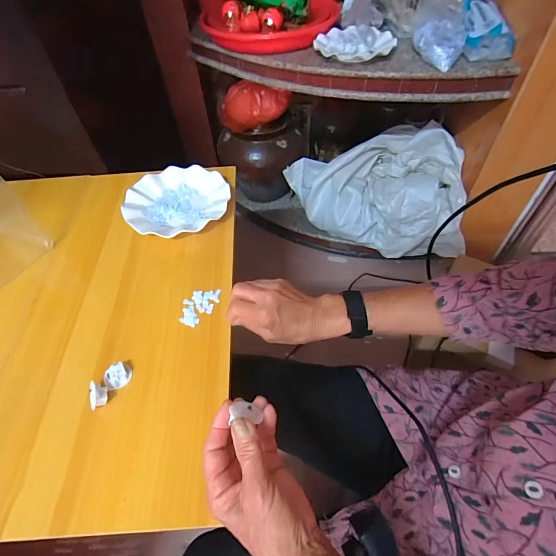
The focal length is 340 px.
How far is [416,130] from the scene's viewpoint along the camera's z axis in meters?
1.032

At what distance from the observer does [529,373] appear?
0.618 m

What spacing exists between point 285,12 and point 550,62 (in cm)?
61.1

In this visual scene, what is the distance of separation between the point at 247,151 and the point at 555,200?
2.946 ft

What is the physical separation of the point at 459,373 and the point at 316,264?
0.729 meters

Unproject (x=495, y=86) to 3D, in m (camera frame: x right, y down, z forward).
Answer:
(0.469, -0.412, 0.742)

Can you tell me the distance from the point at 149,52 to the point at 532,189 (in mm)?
1151

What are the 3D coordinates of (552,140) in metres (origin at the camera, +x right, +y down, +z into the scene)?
(0.648, -0.325, 0.814)

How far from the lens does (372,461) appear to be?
46.6cm

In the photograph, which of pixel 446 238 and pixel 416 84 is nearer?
pixel 416 84

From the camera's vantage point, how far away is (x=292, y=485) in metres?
0.321

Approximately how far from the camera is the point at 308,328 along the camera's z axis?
42.0 cm

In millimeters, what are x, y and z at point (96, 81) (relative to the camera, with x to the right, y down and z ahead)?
(-554, -599, 1051)

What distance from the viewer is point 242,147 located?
111.2 cm

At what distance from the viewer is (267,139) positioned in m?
1.102

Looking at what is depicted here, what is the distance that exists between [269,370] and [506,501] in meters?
0.337

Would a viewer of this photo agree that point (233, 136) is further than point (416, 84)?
Yes

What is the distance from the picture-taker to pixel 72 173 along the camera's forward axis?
27.91 inches

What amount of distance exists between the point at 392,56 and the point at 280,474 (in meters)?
0.888

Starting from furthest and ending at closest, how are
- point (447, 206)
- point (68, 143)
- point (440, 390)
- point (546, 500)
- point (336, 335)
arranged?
point (447, 206)
point (68, 143)
point (440, 390)
point (336, 335)
point (546, 500)

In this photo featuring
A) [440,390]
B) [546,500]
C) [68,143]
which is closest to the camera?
[546,500]

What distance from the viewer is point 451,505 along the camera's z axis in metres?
0.344
